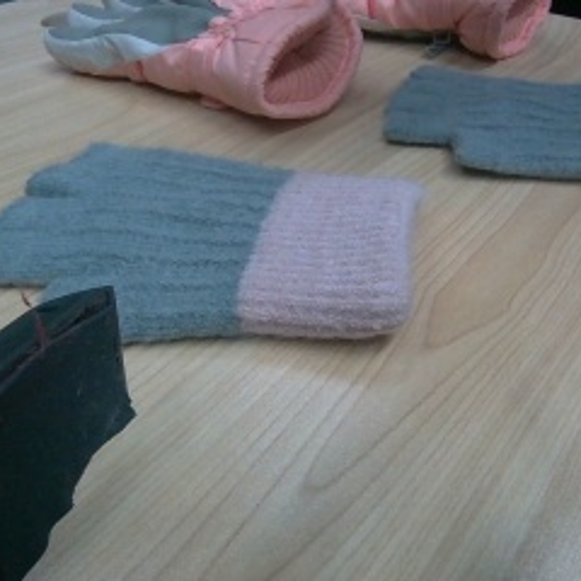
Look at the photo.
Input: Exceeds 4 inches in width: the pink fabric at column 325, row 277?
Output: No.
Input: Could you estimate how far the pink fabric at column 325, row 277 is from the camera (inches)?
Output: 6.5 inches.
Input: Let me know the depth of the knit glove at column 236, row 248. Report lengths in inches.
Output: 7.2 inches.
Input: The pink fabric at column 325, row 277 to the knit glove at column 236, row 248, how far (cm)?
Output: 3.7 centimetres.
